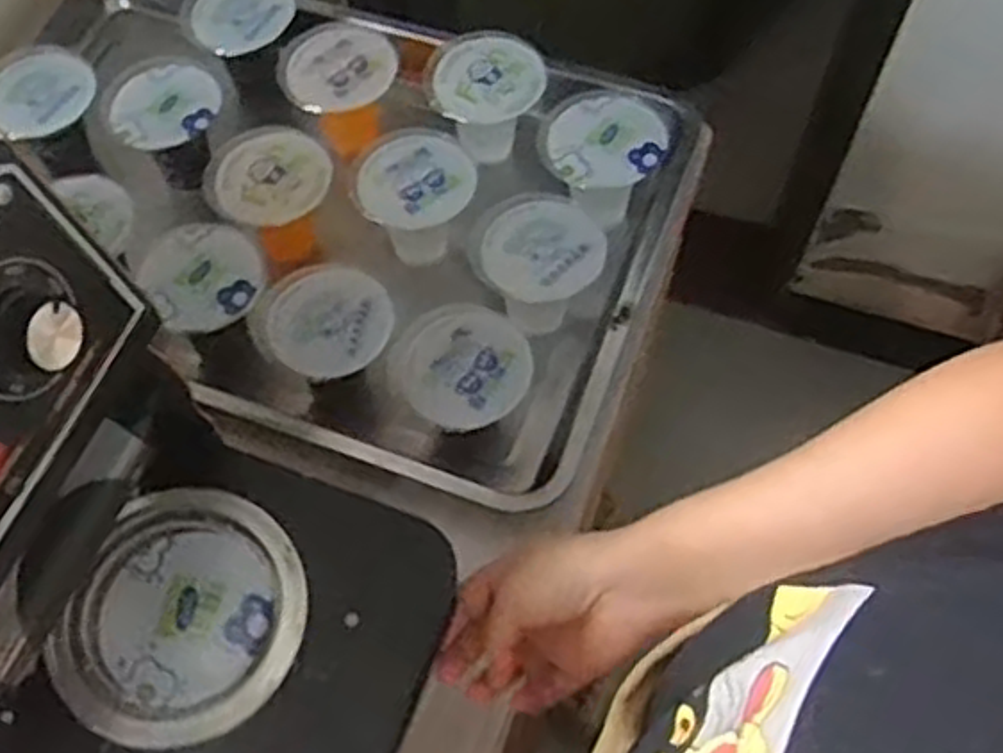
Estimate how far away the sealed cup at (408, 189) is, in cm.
82.0
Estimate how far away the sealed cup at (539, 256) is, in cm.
76.7
